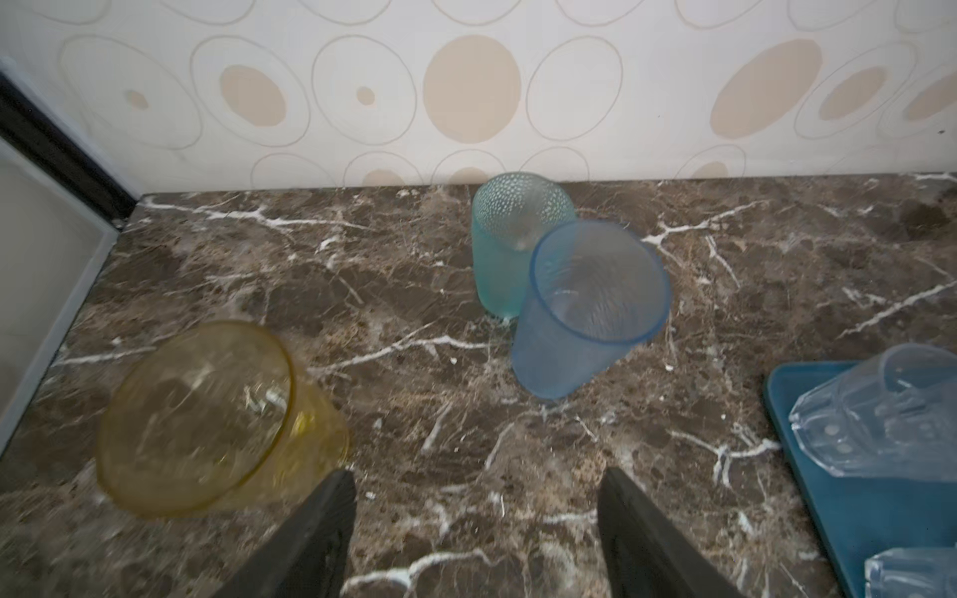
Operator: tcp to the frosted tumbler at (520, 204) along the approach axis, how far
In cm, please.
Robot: 22.6 cm
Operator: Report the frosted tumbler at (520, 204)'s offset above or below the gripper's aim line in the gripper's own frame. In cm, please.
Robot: 2.5 cm up
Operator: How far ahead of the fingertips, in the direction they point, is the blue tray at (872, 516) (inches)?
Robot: 4.0 in
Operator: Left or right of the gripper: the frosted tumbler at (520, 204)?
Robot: right
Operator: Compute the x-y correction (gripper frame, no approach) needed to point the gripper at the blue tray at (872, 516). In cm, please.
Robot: 31.6 cm to the right; 17.7 cm down
